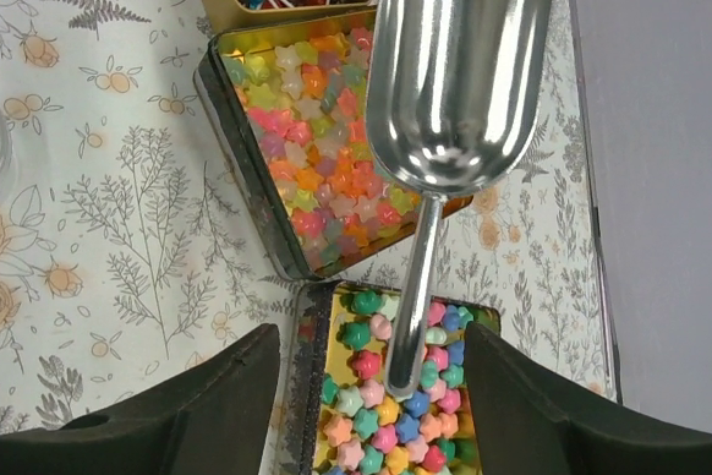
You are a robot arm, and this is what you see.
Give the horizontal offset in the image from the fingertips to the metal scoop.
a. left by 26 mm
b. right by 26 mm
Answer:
b.
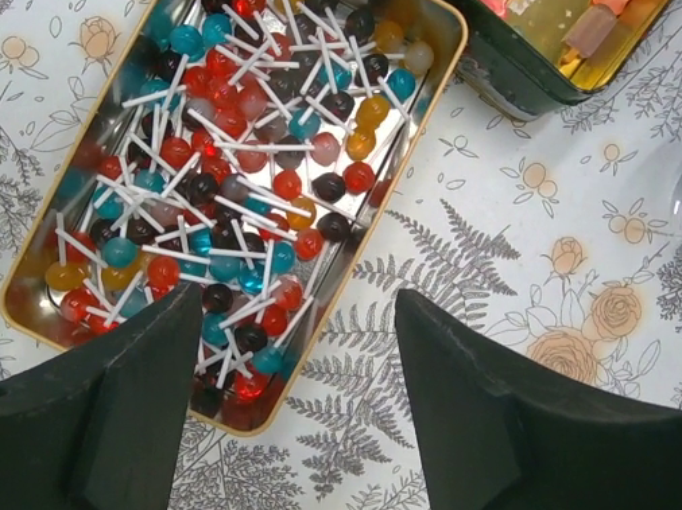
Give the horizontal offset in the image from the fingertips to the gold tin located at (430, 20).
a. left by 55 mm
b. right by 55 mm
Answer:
b.
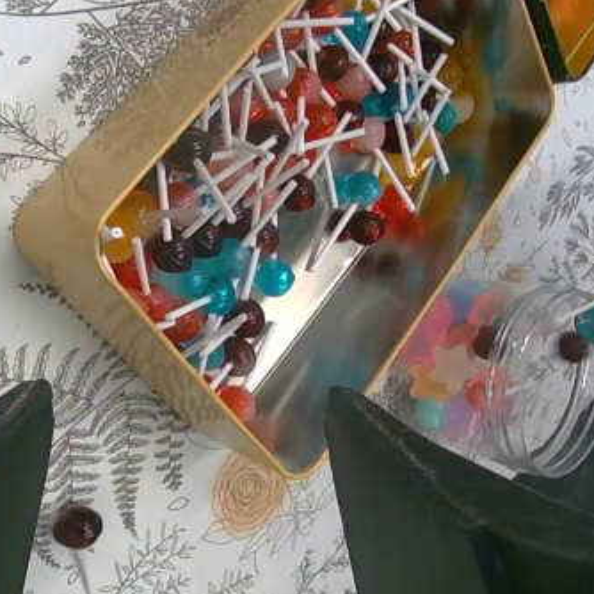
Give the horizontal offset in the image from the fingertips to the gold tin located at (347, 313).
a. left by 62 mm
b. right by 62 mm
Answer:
b.
